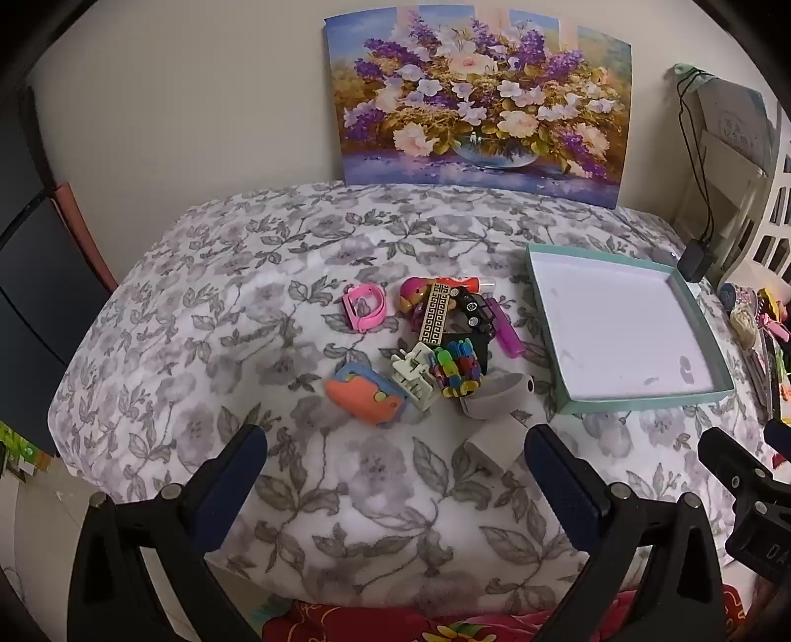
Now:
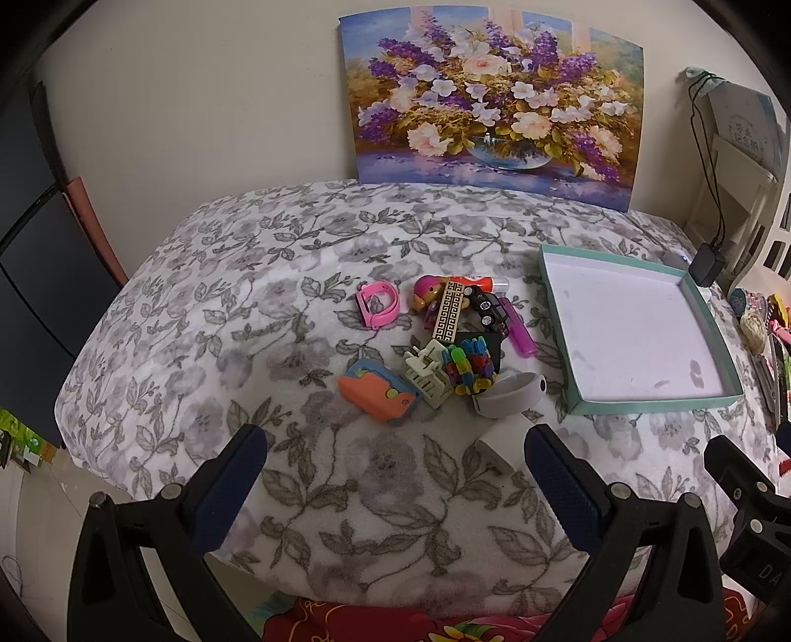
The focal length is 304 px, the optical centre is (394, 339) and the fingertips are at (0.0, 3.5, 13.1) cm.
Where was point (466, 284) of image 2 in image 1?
[453, 285]
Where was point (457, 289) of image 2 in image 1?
[443, 290]
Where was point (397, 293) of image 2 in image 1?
[383, 295]
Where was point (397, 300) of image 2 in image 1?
[384, 302]
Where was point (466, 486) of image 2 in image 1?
[456, 487]
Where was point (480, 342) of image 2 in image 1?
[467, 344]
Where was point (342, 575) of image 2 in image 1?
[336, 577]
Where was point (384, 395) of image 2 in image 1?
[373, 398]
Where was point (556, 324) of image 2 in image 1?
[544, 323]
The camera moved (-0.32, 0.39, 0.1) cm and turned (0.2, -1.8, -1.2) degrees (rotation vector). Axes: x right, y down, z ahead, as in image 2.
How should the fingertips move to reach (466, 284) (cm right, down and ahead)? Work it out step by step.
In image 1: (453, 285)
Lens distortion: small
With the camera's turn undone = (453, 285) rotated by (-0.2, 1.8, 1.2) degrees = (464, 287)
Disparity in y = 287 - 284 = 3 px, too small to triangulate
Depth by eye: about 34.0 cm
Right of the camera: about 8.4 cm
Down from the camera: about -6.4 cm
Offset = (right, down, depth) - fingertips = (8.4, -6.4, 34.0) - (0.0, 3.5, 13.1) = (8.4, -9.9, 20.9) cm
Between the fingers? no
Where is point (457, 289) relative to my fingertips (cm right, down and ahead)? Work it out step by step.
In image 1: (443, 290)
Lens distortion: small
With the camera's turn undone = (443, 290) rotated by (-0.2, 1.8, 1.2) degrees = (454, 292)
Disparity in x = 454 - 457 = -3 px, too small to triangulate
Depth by eye: about 30.7 cm
Right of the camera: about 6.5 cm
Down from the camera: about -5.2 cm
Offset = (right, down, depth) - fingertips = (6.5, -5.2, 30.7) - (0.0, 3.5, 13.1) = (6.5, -8.7, 17.6) cm
Between the fingers? no
